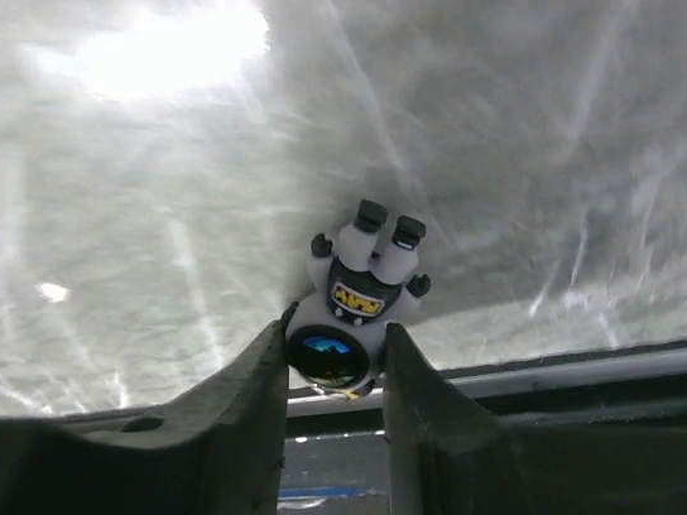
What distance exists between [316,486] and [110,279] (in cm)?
16.6

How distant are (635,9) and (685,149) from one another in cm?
3.4

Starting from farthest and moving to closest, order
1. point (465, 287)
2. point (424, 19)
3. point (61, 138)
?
point (465, 287)
point (61, 138)
point (424, 19)

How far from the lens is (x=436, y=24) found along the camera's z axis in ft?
0.290

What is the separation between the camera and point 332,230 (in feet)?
0.417

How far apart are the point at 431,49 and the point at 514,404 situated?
148 mm

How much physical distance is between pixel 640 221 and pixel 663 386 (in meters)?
0.094

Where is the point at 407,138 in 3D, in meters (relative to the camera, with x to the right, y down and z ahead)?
(0.014, -0.025, 0.106)

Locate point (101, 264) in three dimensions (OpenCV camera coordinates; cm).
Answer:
(-7.0, 0.2, 14.5)

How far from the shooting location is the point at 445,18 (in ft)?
0.288

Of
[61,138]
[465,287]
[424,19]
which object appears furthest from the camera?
[465,287]

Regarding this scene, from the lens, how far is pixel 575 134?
102mm

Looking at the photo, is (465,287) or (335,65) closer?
(335,65)

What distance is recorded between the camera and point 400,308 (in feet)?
0.414

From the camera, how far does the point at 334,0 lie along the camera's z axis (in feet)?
0.286

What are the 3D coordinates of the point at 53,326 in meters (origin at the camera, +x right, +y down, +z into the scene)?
(-0.100, 0.024, 0.171)

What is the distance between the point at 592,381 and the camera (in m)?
0.182

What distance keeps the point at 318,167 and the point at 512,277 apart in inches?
2.41

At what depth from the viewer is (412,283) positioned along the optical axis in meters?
0.129

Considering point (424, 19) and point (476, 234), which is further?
point (476, 234)

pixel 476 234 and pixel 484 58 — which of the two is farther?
pixel 476 234

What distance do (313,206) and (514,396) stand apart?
0.121 meters

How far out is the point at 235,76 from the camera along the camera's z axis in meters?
0.099
